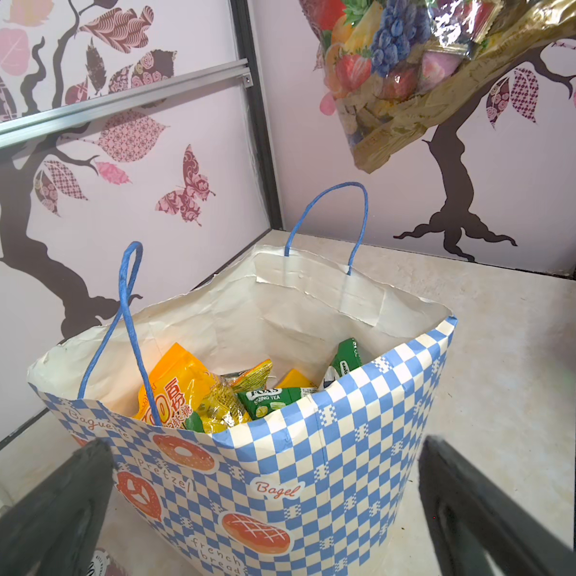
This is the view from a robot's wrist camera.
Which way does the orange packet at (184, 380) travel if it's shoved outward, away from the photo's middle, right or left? left
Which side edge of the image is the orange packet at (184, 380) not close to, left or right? right
